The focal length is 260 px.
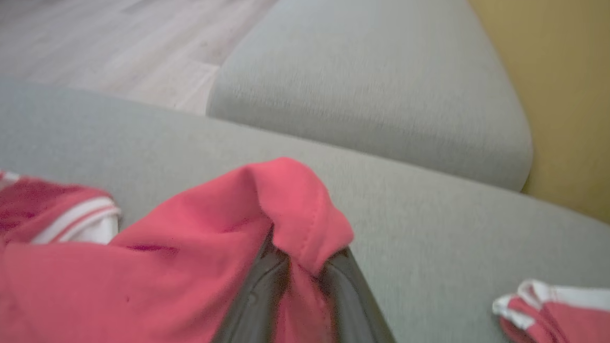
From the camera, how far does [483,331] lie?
168 millimetres

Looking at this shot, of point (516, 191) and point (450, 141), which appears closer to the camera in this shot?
point (450, 141)

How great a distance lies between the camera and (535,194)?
0.41 m

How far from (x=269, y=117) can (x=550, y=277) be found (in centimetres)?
38.2

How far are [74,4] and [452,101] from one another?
1954 millimetres

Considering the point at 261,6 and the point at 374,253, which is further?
the point at 261,6

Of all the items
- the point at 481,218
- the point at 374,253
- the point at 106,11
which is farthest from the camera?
the point at 106,11

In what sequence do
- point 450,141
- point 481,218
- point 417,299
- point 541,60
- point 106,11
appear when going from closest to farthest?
point 417,299, point 481,218, point 450,141, point 541,60, point 106,11

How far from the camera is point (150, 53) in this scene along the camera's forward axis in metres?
1.12

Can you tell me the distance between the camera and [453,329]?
0.17 meters

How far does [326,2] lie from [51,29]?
1.40 metres

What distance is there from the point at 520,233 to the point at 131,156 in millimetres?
385

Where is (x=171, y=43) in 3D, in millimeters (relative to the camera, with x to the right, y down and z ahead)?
(-594, -568, 1193)

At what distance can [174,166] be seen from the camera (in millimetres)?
242

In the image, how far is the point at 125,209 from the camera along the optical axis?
201 millimetres

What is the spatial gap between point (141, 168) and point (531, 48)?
0.72 meters

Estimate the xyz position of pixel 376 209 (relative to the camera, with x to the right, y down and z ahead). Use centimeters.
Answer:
(6.6, 3.5, 23.5)

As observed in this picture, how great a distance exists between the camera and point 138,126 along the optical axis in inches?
11.23

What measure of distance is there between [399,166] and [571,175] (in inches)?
11.47

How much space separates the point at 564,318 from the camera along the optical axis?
5.71 inches

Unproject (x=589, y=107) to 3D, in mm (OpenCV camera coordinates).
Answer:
(407, -93, 364)

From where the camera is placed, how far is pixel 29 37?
44.93 inches

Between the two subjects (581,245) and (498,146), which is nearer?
(581,245)
